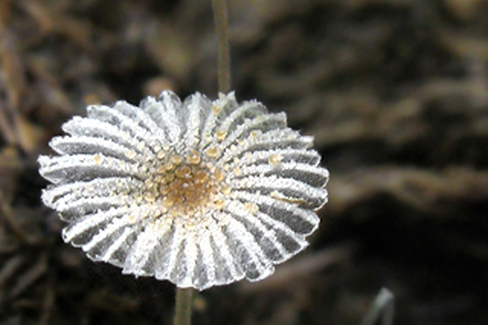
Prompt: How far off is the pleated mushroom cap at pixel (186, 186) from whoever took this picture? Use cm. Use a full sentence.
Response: Seen from the camera, the pleated mushroom cap at pixel (186, 186) lies at a depth of 7.5 cm.

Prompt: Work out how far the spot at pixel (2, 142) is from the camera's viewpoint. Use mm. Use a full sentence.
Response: Along the camera's viewing axis, the spot at pixel (2, 142) is 97 mm out.

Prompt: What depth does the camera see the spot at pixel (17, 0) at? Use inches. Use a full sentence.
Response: The camera is separated from the spot at pixel (17, 0) by 4.4 in.

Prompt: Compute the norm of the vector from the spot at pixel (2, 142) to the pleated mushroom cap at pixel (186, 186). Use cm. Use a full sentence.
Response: The straight-line distance between the spot at pixel (2, 142) and the pleated mushroom cap at pixel (186, 186) is 2.7 cm.

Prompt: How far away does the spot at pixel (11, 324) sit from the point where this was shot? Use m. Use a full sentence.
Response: The distance from the camera to the spot at pixel (11, 324) is 0.090 m.

